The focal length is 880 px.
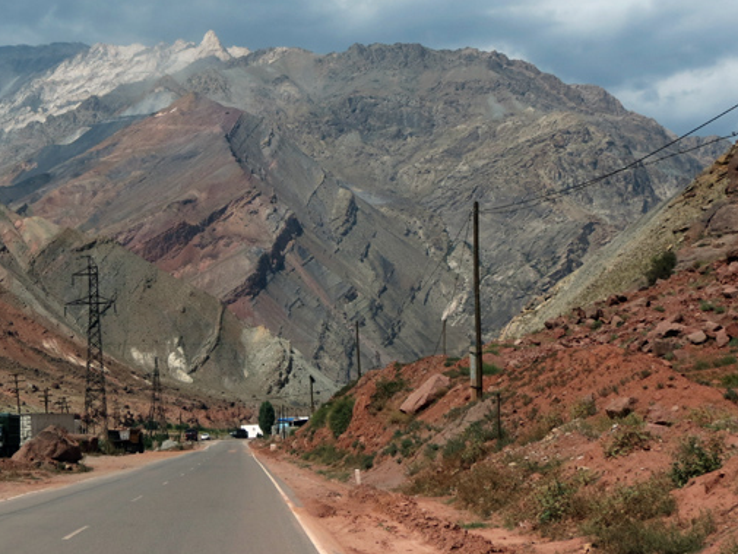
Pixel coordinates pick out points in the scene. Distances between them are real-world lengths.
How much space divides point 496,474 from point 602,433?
2.58 metres

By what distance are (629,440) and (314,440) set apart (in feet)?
150

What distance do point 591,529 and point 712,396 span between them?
679 cm

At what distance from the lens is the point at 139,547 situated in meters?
13.8

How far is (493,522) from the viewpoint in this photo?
17.8 metres

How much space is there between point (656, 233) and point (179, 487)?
43.0 m

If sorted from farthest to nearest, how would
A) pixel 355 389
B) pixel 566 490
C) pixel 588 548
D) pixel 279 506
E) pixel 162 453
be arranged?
pixel 162 453 → pixel 355 389 → pixel 279 506 → pixel 566 490 → pixel 588 548

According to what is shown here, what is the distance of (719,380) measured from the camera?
71.6 feet

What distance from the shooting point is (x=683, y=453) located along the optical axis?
14.1 metres

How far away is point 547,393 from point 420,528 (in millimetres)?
10717

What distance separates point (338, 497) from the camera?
27008mm

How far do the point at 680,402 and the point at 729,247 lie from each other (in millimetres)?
26750

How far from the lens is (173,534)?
15750 mm

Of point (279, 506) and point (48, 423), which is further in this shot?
point (48, 423)

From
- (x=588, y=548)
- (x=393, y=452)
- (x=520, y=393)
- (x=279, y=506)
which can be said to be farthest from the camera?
(x=393, y=452)

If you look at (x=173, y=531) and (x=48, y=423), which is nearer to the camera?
(x=173, y=531)

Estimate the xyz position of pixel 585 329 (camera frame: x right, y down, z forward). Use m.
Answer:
(9.51, 2.31, 40.41)

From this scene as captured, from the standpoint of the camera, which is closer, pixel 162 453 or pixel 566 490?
pixel 566 490

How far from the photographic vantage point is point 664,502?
42.3ft

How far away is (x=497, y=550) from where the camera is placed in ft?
44.1

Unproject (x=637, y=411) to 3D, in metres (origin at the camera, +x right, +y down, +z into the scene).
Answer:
(5.72, 2.87, 19.72)

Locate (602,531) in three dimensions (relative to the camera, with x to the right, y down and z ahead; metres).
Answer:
(3.29, 3.60, 13.06)

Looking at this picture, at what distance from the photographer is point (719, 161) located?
61387 millimetres
